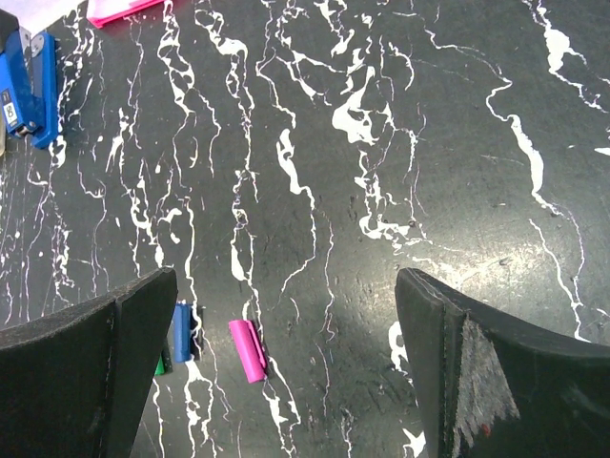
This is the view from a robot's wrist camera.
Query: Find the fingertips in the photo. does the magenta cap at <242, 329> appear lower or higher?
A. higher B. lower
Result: B.
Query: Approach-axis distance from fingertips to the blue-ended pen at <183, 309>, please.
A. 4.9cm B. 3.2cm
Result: A.
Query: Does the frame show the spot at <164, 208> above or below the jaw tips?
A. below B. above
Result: B.
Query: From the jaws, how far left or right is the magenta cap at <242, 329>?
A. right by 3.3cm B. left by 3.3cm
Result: B.
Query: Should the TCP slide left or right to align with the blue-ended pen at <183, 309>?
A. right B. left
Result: B.
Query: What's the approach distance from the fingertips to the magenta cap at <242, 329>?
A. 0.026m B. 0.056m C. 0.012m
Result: A.
